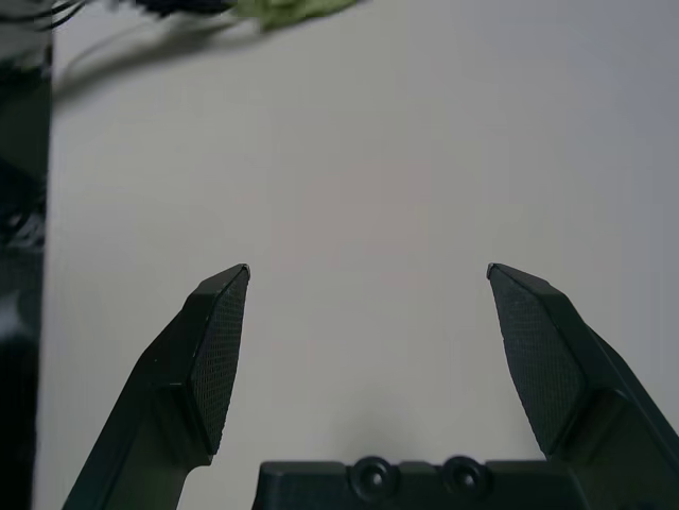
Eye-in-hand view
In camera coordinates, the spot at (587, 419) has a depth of 7.7cm.
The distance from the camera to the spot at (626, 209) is 23.3cm.
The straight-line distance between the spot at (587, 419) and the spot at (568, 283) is 16.2cm.
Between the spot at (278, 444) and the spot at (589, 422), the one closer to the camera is the spot at (589, 422).
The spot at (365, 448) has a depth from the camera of 19.5cm.
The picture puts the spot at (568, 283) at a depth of 21.9cm.
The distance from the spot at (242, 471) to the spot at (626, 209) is 24.7cm.
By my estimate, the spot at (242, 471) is 20.0cm from the camera.
